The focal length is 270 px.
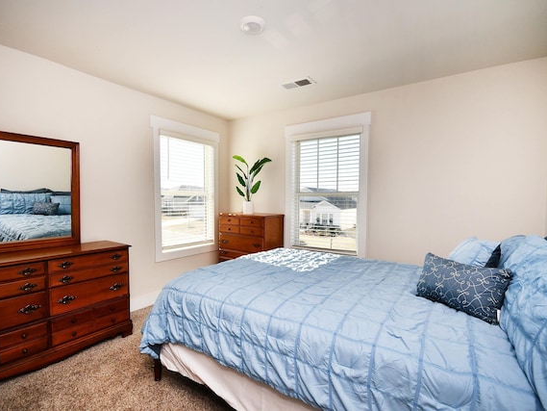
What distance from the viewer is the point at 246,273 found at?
198 cm

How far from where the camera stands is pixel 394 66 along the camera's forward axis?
104 inches

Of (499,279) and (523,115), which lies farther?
(523,115)

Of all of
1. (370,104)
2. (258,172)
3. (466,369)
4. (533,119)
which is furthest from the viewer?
(258,172)

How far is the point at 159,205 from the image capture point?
3.41 metres

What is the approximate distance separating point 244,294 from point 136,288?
223 cm

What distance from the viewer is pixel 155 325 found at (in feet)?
5.87

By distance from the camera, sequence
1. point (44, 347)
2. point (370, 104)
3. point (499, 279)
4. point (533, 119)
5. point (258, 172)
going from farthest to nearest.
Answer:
1. point (258, 172)
2. point (370, 104)
3. point (533, 119)
4. point (44, 347)
5. point (499, 279)

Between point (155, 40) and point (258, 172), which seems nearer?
point (155, 40)

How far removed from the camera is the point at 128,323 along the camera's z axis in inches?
100

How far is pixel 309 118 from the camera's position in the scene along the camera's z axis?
12.3ft

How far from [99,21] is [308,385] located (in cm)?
265

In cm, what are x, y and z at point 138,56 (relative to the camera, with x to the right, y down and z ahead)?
(-122, -135, 236)

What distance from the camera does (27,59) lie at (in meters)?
2.29

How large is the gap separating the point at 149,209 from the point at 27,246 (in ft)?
4.13

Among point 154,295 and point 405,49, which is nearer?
point 405,49

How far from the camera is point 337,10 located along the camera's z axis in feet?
6.00

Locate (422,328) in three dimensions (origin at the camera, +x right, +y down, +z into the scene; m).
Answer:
(0.66, 0.54, 1.20)

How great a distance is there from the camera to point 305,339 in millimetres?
1244

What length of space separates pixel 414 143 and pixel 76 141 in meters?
3.63

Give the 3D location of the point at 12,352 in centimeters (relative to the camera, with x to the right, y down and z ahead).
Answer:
(-190, 107, 185)

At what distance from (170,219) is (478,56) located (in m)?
3.81

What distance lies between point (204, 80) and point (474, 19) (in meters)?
2.38
